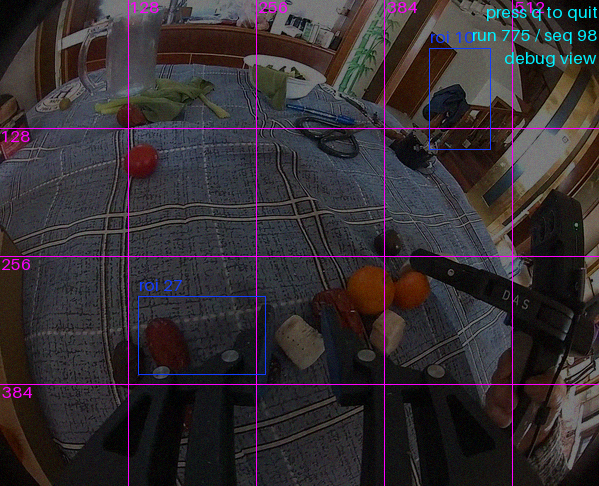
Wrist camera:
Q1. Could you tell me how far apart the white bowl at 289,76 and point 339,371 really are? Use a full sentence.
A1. The direct distance between the white bowl at 289,76 and point 339,371 works out to 36.7 cm.

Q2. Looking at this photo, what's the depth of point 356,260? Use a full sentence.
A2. The z-distance from the camera to point 356,260 is 18.7 cm.

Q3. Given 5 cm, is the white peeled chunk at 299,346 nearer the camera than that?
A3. no

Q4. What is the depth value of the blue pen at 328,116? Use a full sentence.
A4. The camera is separated from the blue pen at 328,116 by 32.6 cm.

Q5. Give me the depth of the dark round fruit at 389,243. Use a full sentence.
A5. In camera coordinates, the dark round fruit at 389,243 has a depth of 19.6 cm.

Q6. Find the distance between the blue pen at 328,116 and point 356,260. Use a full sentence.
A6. Between the blue pen at 328,116 and point 356,260, the distance is 26.7 cm.

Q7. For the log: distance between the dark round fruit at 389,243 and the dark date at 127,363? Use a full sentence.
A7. The dark round fruit at 389,243 and the dark date at 127,363 sit about 21.3 cm from each other.

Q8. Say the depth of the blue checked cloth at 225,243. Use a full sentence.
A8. Looking through the camera, the blue checked cloth at 225,243 is about 15.4 cm away.

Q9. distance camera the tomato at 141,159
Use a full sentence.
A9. As far as I can tell, the tomato at 141,159 is 14.4 cm from the camera.

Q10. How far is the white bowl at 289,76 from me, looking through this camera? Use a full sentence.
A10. The depth at the white bowl at 289,76 is 27.4 cm.

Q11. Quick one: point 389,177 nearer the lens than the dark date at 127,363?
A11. no

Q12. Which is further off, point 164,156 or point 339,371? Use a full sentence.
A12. Of point 164,156 and point 339,371, the one farther from the camera is point 164,156.

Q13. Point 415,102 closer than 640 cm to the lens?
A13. yes

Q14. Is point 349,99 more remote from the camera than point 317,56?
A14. no

